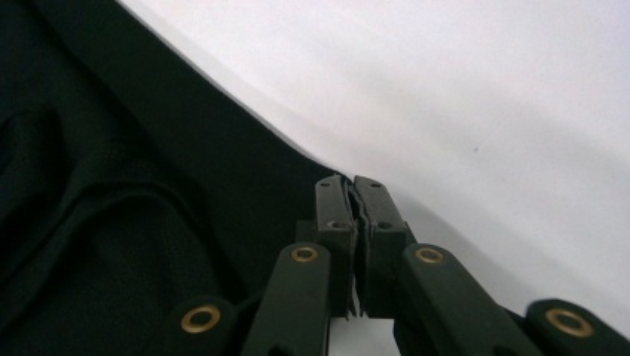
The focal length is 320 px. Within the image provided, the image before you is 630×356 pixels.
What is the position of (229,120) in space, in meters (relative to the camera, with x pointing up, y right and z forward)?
(0.023, -0.034, 0.128)

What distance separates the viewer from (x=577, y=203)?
114 millimetres

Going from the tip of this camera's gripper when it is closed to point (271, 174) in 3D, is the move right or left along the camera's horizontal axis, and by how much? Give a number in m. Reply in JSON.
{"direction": "left", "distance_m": 0.024}

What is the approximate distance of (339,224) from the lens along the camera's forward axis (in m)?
0.081

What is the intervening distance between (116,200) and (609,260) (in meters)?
0.157

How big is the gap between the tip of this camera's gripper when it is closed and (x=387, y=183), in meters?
0.025

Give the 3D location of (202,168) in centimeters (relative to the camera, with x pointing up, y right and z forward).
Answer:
(0.3, -4.0, 11.5)

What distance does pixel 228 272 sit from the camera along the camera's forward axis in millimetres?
94

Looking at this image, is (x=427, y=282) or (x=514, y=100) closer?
(x=427, y=282)

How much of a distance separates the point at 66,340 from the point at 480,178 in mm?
146

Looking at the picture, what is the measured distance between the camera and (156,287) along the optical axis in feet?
0.296

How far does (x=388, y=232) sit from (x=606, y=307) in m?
0.085

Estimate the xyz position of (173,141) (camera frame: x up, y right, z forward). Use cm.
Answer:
(1.4, -5.4, 12.4)

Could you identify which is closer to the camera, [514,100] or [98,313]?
[98,313]

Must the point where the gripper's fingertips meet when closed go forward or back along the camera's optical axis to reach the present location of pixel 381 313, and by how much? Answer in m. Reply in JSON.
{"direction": "back", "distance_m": 0.035}

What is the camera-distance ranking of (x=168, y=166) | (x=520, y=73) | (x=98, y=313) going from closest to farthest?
(x=98, y=313) → (x=168, y=166) → (x=520, y=73)

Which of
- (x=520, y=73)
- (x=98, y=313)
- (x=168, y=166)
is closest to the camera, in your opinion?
(x=98, y=313)

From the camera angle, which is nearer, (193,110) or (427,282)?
(427,282)

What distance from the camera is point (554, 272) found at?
0.352 ft

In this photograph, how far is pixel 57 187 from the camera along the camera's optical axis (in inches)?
3.78

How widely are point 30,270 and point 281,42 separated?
13.5 cm

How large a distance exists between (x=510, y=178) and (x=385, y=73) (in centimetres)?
6.8

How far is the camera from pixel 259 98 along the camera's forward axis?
0.497ft

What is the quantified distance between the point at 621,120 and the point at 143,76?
20.0 cm

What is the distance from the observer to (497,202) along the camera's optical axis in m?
0.119

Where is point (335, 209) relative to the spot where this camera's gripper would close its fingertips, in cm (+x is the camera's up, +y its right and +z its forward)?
(-0.2, -0.3, -2.7)

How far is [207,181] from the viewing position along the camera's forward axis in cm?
11.1
